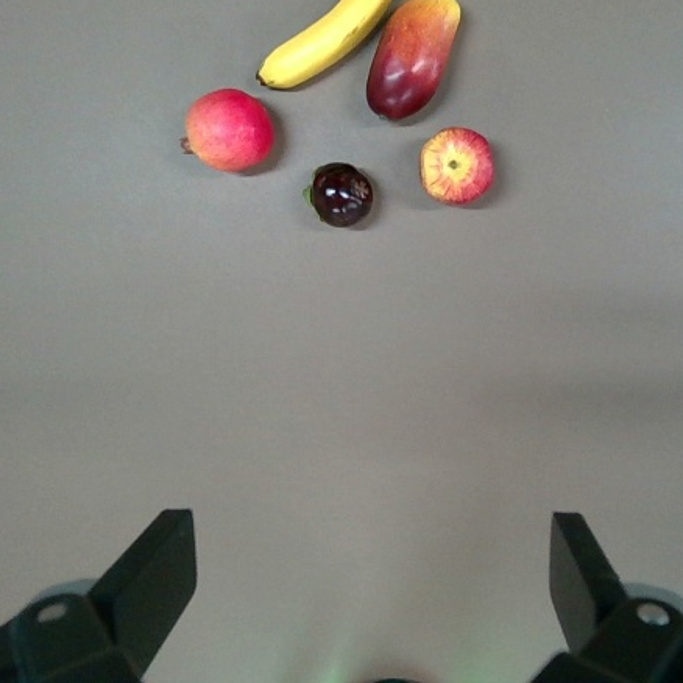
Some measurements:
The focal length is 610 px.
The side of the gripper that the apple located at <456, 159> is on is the right.
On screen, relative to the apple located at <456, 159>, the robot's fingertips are lower.
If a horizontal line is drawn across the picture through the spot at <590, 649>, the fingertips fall above it.
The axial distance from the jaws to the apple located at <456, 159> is 39cm.
